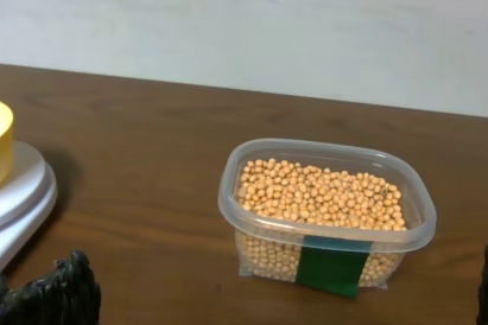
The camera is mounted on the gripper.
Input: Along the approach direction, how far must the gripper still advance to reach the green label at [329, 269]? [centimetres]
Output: ~14.5 cm.
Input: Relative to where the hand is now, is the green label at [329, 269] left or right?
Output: Right.
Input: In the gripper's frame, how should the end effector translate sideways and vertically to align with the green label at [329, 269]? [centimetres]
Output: Right: 3.4 cm, down: 12.0 cm.
